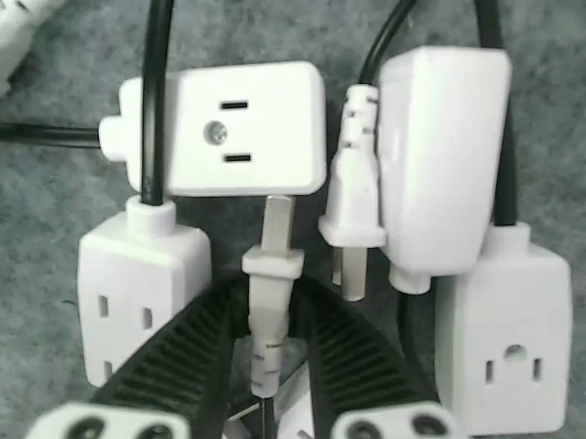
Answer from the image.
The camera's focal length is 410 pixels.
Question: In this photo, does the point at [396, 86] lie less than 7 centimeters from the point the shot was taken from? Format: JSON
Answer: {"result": false}

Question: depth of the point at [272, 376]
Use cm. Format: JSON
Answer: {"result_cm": 11.5}

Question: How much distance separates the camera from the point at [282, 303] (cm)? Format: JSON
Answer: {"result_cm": 11.0}

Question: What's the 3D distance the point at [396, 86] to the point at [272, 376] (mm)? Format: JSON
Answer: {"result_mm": 82}

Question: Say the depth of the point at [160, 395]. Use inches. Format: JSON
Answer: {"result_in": 3.3}

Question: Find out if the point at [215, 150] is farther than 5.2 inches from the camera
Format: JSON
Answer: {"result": false}

